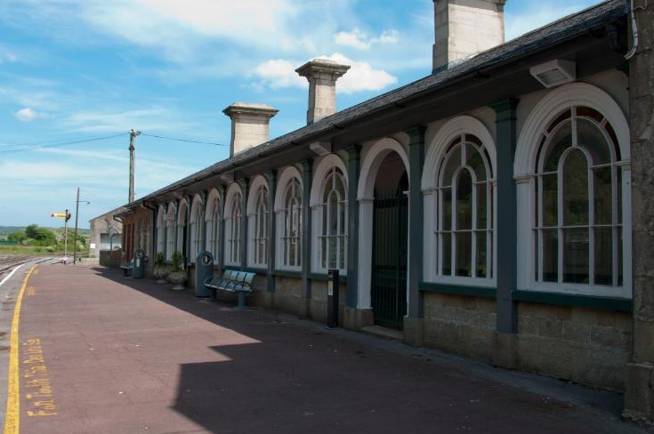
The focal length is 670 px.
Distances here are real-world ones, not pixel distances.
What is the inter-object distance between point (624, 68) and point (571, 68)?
0.57 metres

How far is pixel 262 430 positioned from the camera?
17.8 ft

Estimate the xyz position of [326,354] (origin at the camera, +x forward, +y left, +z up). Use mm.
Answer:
(9180, 19, -1877)

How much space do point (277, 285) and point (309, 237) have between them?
218cm

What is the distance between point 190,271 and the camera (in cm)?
2302

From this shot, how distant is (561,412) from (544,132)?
3.20 meters

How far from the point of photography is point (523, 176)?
26.0 ft

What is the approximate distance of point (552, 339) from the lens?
24.5 ft

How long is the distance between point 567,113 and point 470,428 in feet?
12.5

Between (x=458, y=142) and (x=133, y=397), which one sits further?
(x=458, y=142)

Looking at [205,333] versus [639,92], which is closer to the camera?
[639,92]

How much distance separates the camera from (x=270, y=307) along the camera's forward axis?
50.5ft

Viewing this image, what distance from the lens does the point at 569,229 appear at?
749 centimetres

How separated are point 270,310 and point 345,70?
8.05 meters

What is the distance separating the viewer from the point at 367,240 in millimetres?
11687

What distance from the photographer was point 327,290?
12909 mm

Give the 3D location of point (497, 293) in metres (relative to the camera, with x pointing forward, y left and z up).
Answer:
(8.16, -2.03, -0.92)

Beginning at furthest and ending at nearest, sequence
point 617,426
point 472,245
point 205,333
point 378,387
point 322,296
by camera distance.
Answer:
point 322,296, point 205,333, point 472,245, point 378,387, point 617,426

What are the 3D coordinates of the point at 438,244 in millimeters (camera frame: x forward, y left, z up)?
(9595, -1565, -381)

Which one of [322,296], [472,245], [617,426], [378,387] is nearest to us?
[617,426]

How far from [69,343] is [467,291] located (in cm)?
583

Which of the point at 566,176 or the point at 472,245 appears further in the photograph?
the point at 472,245

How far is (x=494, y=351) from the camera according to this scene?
819 centimetres
